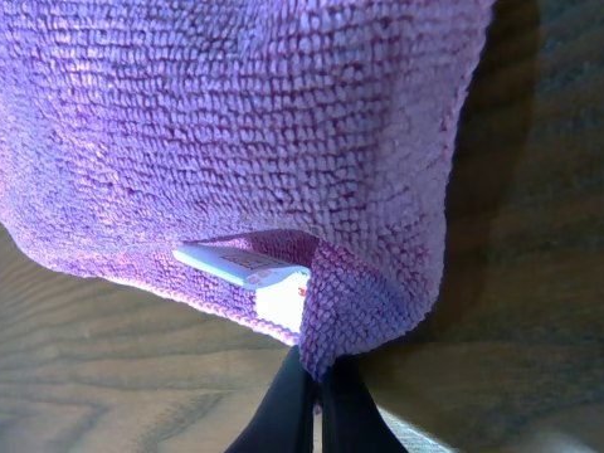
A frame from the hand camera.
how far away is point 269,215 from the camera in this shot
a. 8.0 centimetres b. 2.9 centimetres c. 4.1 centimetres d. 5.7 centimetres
a
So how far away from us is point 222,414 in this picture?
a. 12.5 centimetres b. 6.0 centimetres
a
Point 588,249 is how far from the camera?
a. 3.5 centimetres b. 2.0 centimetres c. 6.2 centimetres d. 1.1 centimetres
c
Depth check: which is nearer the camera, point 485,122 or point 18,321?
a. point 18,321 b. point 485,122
b
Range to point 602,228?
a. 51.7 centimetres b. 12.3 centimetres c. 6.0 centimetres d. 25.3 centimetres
c
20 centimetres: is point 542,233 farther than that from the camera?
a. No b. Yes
a
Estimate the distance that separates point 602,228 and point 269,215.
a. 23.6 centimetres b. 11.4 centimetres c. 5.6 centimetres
c
